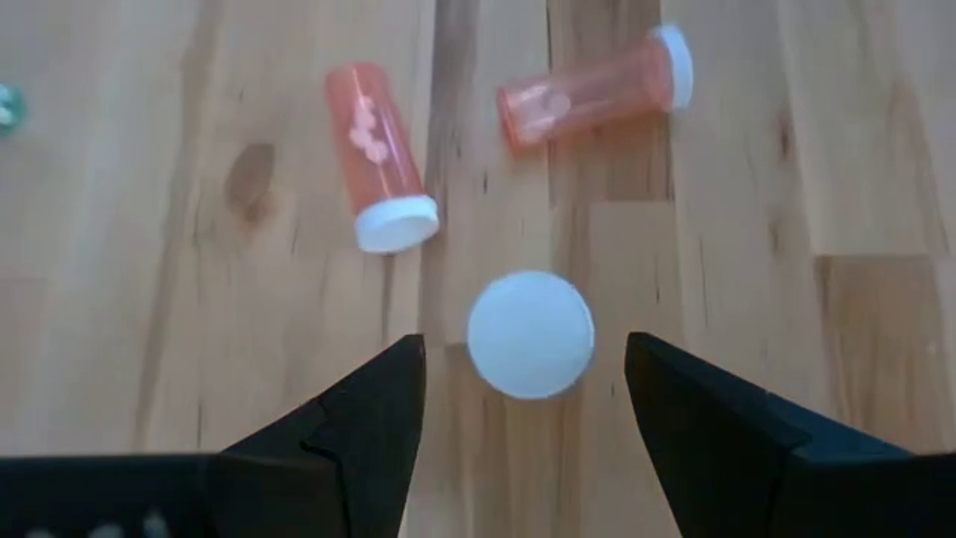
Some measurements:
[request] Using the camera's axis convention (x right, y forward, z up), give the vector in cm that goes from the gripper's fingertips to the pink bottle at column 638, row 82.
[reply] (4.2, 6.1, 8.4)
